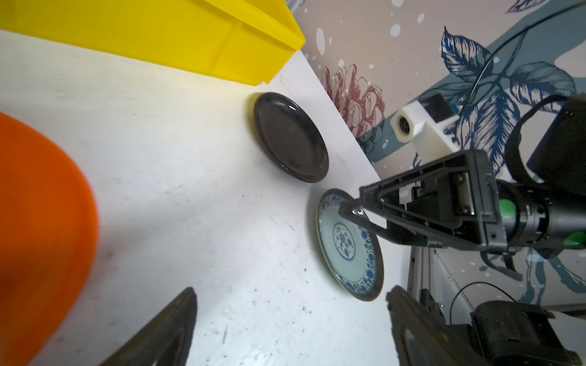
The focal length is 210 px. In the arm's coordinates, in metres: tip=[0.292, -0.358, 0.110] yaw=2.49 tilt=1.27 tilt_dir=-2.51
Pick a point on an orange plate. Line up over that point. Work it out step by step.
Orange plate: pixel (47, 205)
Going straight down, the gripper lands at: (204, 319)
Gap right in the image ≈ -0.109 m
Gap up in the image ≈ 0.042 m
Image right, in the arm's axes = (cos(yaw), sin(yaw)) = (cos(2.49), sin(2.49)) = (-0.795, 0.606)
Image up, in the arm's axes = (-sin(yaw), cos(yaw)) = (-0.606, -0.795)
Move = gap right × image right + gap up × image up = -0.109 × (-0.795, 0.606) + 0.042 × (-0.606, -0.795) = (0.061, -0.099) m
Target = tip + move = (0.292, -0.358) + (0.061, -0.099) = (0.353, -0.457) m
Length of the move = √(0.061² + (-0.099)²) = 0.116 m
Lined up before the move (within 0.02 m)? 0.116 ≥ 0.02, so no
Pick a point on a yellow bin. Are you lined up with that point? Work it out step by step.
Yellow bin: pixel (230, 40)
Going straight down, the gripper lands at: (204, 319)
Gap right in the image ≈ -0.065 m, ignoring height (the point only appears right of the landing spot because of the viewpoint)
Gap up in the image ≈ 0.236 m
Image right, in the arm's axes = (cos(yaw), sin(yaw)) = (cos(2.49), sin(2.49)) = (-0.795, 0.606)
Image up, in the arm's axes = (-sin(yaw), cos(yaw)) = (-0.606, -0.795)
Move = gap right × image right + gap up × image up = -0.065 × (-0.795, 0.606) + 0.236 × (-0.606, -0.795) = (-0.091, -0.227) m
Target = tip + move = (0.292, -0.358) + (-0.091, -0.227) = (0.201, -0.585) m
Length of the move = √((-0.091)² + (-0.227)²) = 0.245 m
Lined up (within 0.02 m)? 0.245 ≥ 0.02, so no
